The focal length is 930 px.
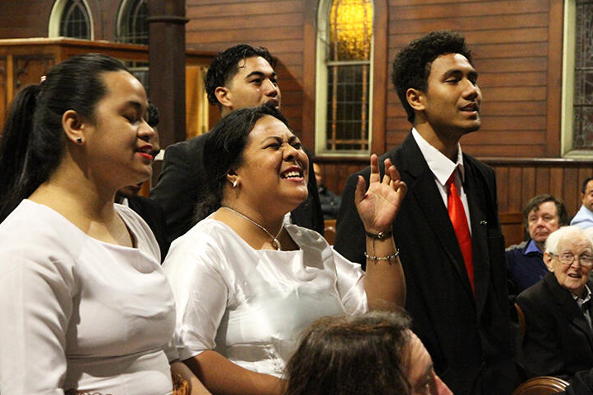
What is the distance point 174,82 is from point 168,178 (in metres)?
4.22

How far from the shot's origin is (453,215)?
2.66 meters

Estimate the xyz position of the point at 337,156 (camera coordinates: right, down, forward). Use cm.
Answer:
(46, -46, 1043)

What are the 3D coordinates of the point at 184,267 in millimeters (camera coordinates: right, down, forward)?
(-233, 145, 1934)

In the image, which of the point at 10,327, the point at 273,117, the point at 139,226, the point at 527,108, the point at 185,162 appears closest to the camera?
the point at 10,327

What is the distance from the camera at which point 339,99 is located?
10.7 meters

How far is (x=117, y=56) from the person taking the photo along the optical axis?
887 centimetres

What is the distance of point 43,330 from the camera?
1455 millimetres

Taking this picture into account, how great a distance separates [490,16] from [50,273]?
338 inches

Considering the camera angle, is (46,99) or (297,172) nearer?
(46,99)

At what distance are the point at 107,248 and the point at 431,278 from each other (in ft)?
3.95

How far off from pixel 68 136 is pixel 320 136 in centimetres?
912

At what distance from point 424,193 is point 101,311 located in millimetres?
1310

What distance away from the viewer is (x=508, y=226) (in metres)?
9.02

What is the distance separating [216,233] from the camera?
202cm

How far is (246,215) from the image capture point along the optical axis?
6.98ft

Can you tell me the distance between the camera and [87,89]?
162 centimetres

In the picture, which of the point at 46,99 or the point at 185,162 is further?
the point at 185,162

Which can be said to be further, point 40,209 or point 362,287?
point 362,287

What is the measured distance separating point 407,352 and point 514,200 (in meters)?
8.35

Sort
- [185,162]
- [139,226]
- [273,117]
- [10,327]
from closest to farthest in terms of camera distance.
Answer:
[10,327], [139,226], [273,117], [185,162]

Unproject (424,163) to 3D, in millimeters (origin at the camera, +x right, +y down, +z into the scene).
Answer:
(368, -99, 2677)

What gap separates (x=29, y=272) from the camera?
4.80 feet
